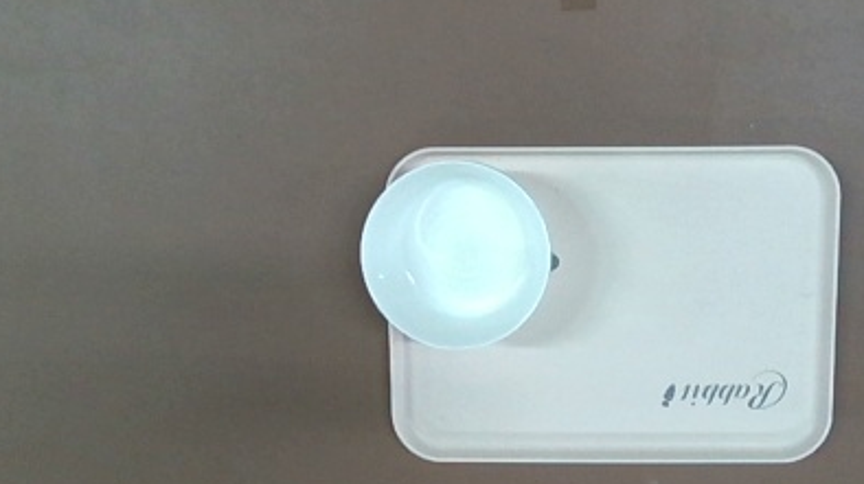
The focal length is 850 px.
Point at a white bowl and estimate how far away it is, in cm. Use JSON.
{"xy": [455, 244], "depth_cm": 57.1}
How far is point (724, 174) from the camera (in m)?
0.57
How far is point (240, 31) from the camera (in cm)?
57.5
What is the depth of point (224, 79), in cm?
57.9
